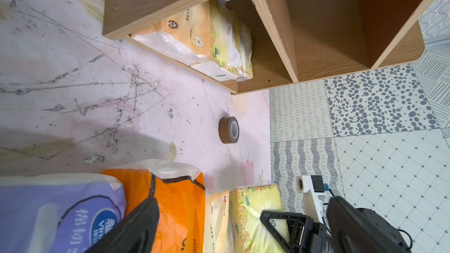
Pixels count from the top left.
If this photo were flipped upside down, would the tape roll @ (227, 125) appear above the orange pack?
no
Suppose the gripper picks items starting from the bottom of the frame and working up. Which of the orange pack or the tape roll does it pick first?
the orange pack
